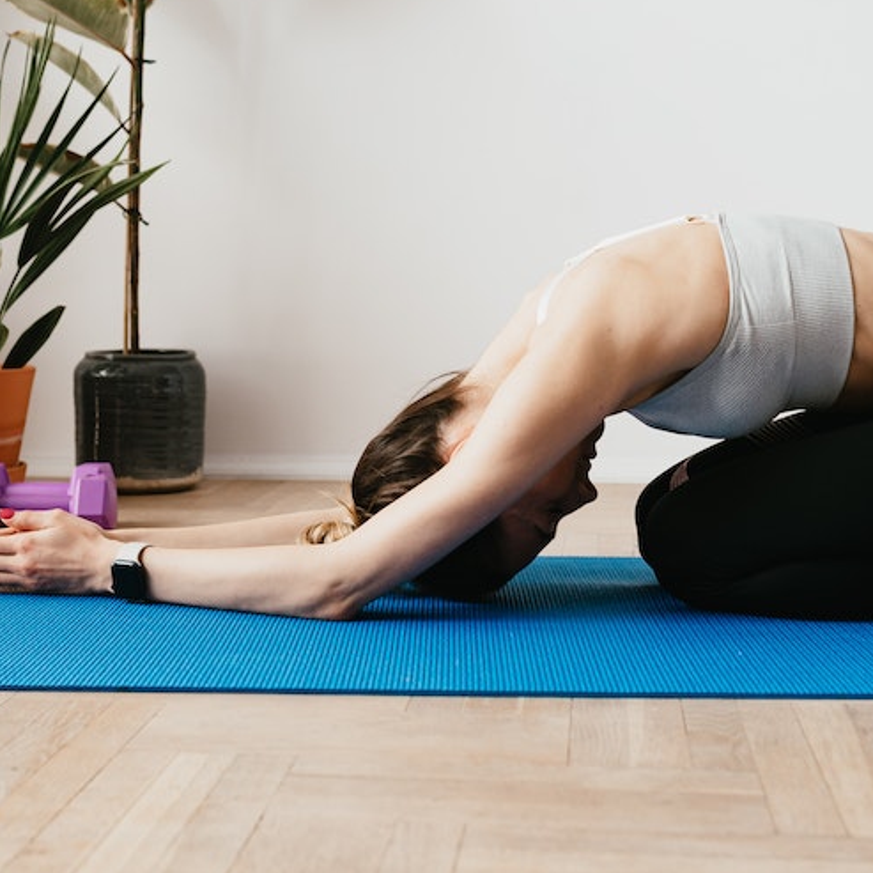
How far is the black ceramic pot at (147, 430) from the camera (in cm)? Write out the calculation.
Opposite edges: (140, 349), (140, 493)
Actual size ~ 31.9 cm
Size in pixels = 493 - 349 = 144 px
Focal length ~ 1500 px
Depth = focal length * actual size / size in pixels = 1500 * 31.9 / 144 = 332.3 cm
